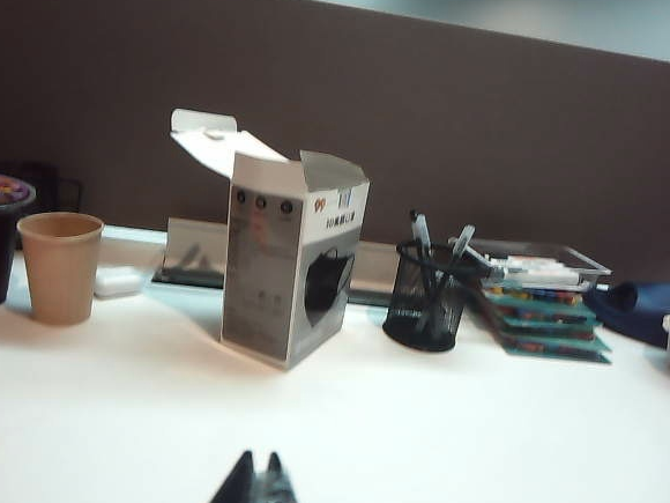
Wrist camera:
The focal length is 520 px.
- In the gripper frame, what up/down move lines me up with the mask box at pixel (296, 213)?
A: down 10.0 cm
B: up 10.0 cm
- A
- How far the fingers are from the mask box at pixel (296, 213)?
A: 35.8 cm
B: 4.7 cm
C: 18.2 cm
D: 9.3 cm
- A
